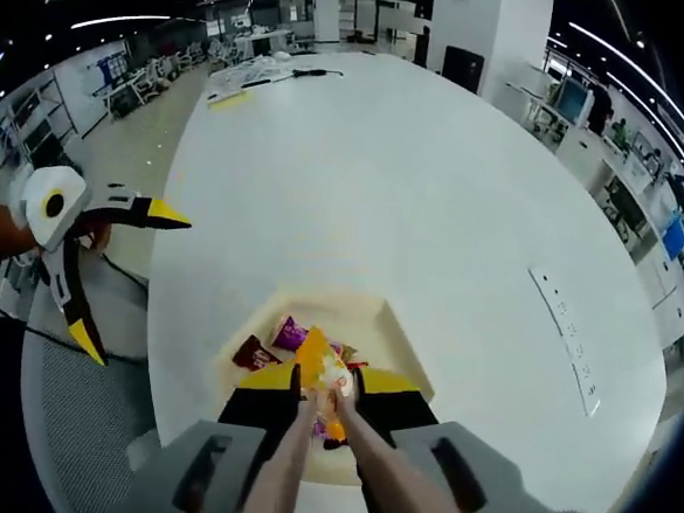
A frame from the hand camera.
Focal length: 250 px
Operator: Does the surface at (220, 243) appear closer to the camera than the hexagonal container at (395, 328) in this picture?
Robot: No.
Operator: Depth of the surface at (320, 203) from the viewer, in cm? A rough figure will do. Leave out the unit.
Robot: 38
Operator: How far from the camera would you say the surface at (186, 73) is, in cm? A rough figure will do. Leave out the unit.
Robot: 433
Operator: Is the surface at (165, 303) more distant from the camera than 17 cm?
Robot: Yes.
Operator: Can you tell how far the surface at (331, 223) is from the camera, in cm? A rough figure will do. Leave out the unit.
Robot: 35
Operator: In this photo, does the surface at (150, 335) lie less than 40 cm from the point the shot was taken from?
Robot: Yes.
